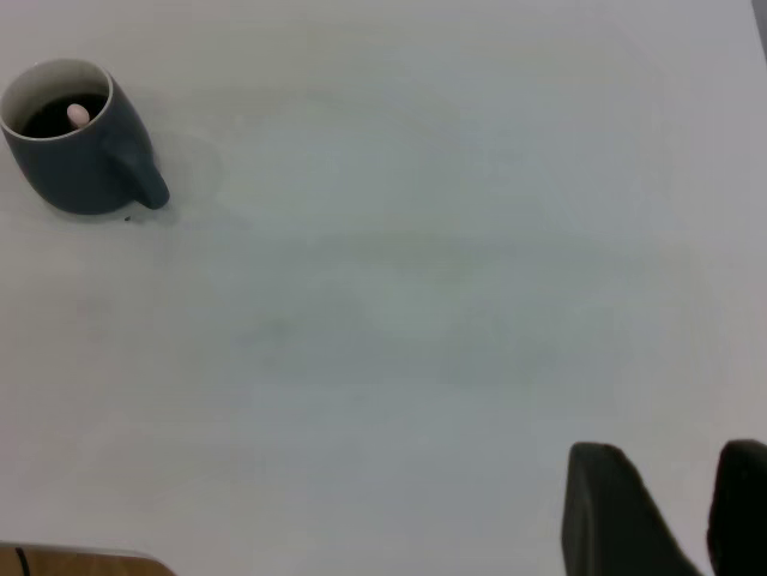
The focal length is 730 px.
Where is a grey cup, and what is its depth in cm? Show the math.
Pixel: (74, 150)
Opposite edges: (24, 173), (138, 116)
Span in the image = √((138 - 24)² + (173 - 116)²) = 127 px
Real span ≈ 9.1 cm
Depth = focal length · real span / span in the image = 730 · 9.1 / 127 = 52.3 cm
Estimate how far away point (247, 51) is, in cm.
65.1
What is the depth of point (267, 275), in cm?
54.4
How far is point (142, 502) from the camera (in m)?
0.466
